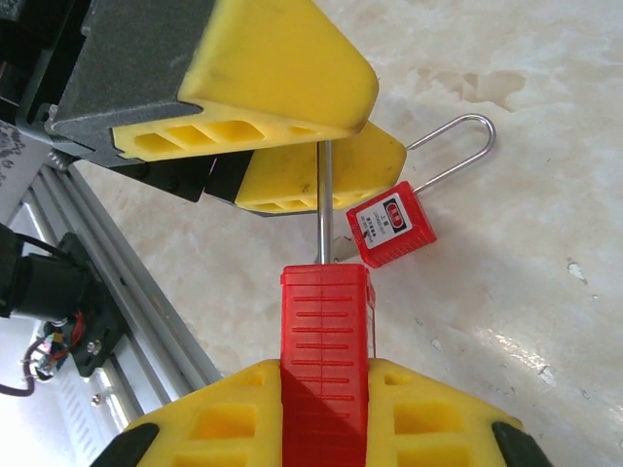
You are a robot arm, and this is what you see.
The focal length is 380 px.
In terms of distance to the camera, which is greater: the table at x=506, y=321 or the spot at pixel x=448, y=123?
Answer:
spot at pixel x=448, y=123
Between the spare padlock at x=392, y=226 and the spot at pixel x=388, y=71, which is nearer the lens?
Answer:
spare padlock at x=392, y=226
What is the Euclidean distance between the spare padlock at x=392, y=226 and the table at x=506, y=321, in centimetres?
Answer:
8.1
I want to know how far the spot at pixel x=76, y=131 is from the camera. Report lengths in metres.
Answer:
0.085
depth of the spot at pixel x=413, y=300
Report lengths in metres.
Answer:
0.233
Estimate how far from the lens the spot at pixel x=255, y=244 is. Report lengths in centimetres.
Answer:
31.7
